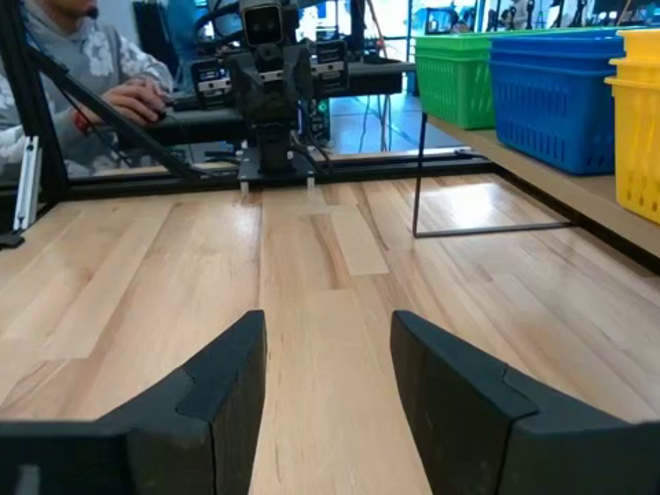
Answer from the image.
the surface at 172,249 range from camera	52.1 centimetres
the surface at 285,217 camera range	60.4 centimetres
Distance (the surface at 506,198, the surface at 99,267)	54.3 centimetres
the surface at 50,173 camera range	64.4 centimetres
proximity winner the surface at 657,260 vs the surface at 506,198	the surface at 657,260
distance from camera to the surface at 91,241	54.3 centimetres
